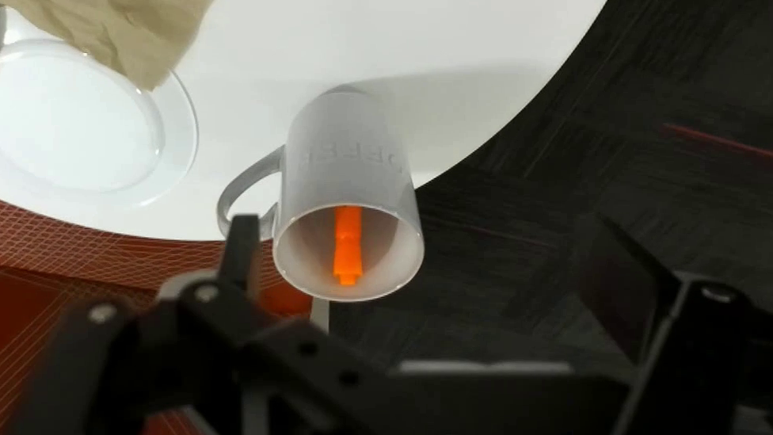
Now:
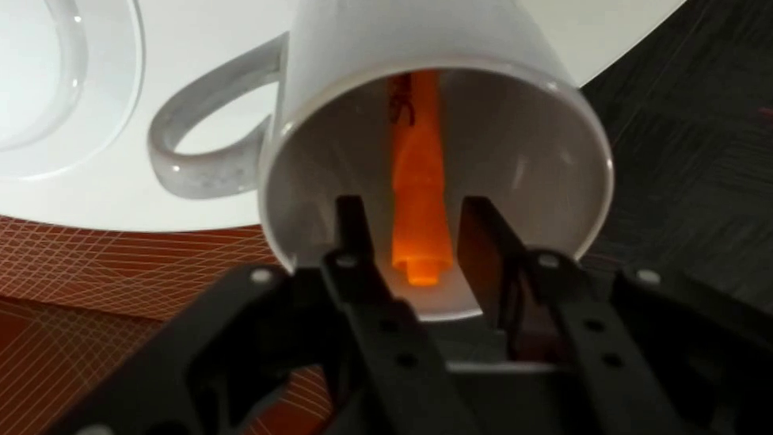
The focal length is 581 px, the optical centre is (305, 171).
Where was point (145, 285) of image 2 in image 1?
[154, 264]
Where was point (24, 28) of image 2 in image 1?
[130, 130]
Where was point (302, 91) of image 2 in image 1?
[292, 206]
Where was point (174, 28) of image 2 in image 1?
[217, 132]
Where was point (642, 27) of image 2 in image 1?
[477, 140]
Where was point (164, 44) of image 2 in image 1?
[210, 139]
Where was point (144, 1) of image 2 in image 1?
[201, 118]
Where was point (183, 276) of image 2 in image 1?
[185, 258]
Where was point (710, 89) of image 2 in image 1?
[622, 106]
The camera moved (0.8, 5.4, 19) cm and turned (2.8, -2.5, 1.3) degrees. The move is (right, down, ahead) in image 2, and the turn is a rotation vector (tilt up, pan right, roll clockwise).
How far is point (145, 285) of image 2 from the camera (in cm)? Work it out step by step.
Match in image 1: (154, 264)
Lens distortion: small
Without the rotation = (154, 264) rotated by (-2.8, 2.5, -1.3) degrees = (182, 295)
Parallax in x = 182 - 145 = 37 px
Pixels from centre = 182 - 305 = -123 px
Depth = (focal length * move right - pixels from centre * move ahead) / parallax = (581 * 0.8 - (-123) * 19) / 37 = (464.8 - (-2337)) / 37 = 2801.8 / 37 = 75.7 cm
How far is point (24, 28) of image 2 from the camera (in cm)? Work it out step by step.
Match in image 1: (130, 130)
Lens distortion: small
Without the rotation = (130, 130) rotated by (-2.8, 2.5, -1.3) degrees = (157, 162)
Parallax in y = 162 - 28 = 134 px
Pixels from centre = 162 - 171 = -9 px
Depth = (focal length * move down - pixels from centre * move ahead) / parallax = (581 * 5.4 - (-9) * 19) / 134 = (3137.4 - (-171)) / 134 = 3308.4 / 134 = 24.7 cm
